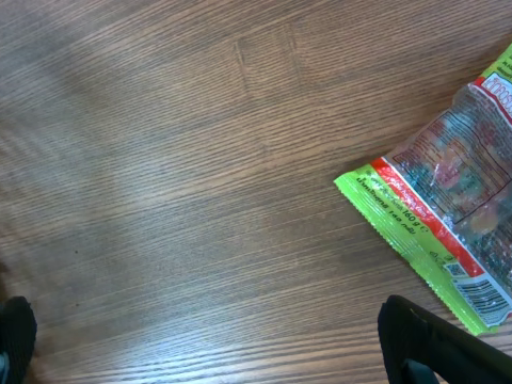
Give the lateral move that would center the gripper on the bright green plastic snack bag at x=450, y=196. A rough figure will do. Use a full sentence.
The lateral shift required before the jaws line up with the bright green plastic snack bag at x=450, y=196 is 15 cm to the right.
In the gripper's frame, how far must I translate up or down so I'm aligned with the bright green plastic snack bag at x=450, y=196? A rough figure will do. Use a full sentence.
In gripper coordinates, the vertical correction needed to align with the bright green plastic snack bag at x=450, y=196 is 2 cm down.
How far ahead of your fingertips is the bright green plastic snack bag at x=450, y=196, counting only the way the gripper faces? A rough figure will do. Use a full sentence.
Along the gripper's pointing direction, the bright green plastic snack bag at x=450, y=196 lies ahead of the fingertips by 12 cm.
